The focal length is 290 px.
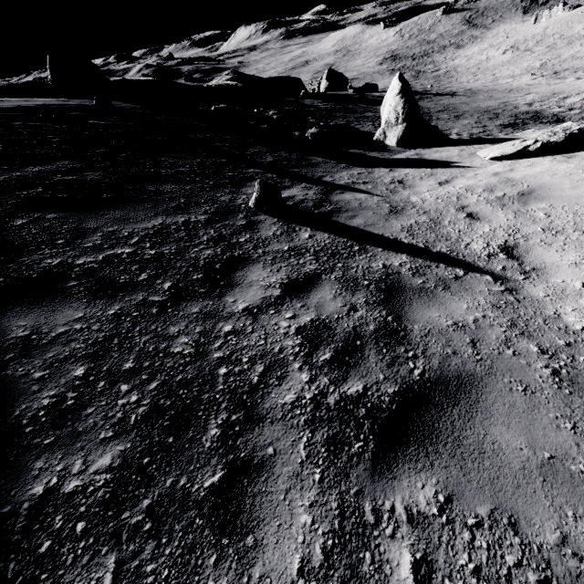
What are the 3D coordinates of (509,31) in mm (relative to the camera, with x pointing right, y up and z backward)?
(55386, 66301, -74312)

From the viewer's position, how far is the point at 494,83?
39.8 metres

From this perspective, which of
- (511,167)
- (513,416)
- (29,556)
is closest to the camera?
(29,556)

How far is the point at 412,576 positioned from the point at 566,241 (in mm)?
5036

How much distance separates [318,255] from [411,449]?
9.33 feet

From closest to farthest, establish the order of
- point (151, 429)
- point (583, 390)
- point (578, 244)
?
point (151, 429)
point (583, 390)
point (578, 244)

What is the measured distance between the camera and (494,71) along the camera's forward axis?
50.3m

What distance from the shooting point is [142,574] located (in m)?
1.52

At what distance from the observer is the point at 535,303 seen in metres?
3.53

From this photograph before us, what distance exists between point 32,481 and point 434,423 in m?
2.72

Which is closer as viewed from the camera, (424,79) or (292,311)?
(292,311)

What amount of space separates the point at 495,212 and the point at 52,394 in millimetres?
6898

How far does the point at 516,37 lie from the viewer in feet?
208

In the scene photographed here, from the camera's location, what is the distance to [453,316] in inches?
130

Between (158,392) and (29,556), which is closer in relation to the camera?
(29,556)

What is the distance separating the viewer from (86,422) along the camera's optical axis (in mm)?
2100

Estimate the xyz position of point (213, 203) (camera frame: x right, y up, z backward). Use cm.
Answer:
(-157, 175, -581)

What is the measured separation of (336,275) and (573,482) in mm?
2800

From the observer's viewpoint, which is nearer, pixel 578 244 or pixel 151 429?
pixel 151 429

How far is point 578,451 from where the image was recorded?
2096 millimetres

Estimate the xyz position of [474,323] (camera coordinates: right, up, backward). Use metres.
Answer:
(2.01, -0.35, -3.21)

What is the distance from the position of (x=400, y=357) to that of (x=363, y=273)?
150cm

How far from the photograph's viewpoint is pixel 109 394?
2.29 meters
